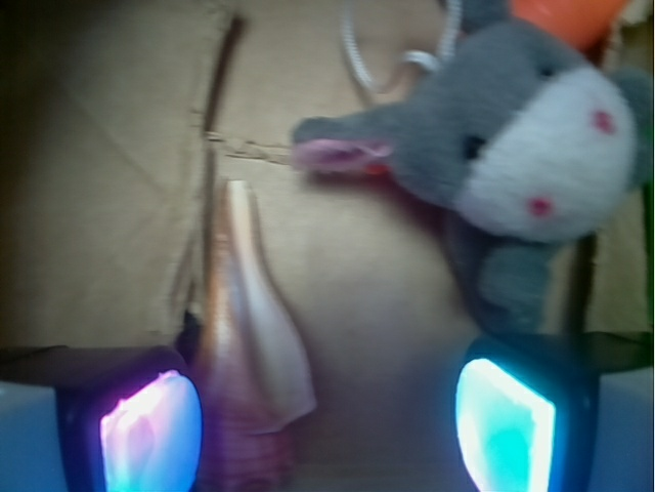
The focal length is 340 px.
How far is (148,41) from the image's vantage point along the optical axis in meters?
0.094

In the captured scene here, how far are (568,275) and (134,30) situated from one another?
14.4 cm

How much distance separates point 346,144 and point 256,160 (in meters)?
0.033

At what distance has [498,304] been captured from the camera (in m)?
0.065

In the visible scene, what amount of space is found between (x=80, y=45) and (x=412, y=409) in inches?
5.75

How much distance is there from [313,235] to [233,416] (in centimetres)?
5.0

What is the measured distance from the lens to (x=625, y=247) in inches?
3.55

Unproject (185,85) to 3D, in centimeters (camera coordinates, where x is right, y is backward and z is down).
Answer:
(-3.6, -9.3, -4.7)

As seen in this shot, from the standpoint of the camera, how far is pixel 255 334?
0.281 feet

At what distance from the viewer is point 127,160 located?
9.5 cm

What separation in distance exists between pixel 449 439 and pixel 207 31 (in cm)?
13.5

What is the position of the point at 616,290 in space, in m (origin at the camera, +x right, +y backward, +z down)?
(0.088, -0.089, 0.011)

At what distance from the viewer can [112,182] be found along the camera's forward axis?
0.311 feet

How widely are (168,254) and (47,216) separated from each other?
0.040m

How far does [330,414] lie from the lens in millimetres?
94

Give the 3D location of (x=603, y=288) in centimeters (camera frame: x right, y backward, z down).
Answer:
(8.3, -8.9, 1.1)

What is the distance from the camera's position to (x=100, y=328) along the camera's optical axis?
0.310ft

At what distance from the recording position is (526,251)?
0.202ft
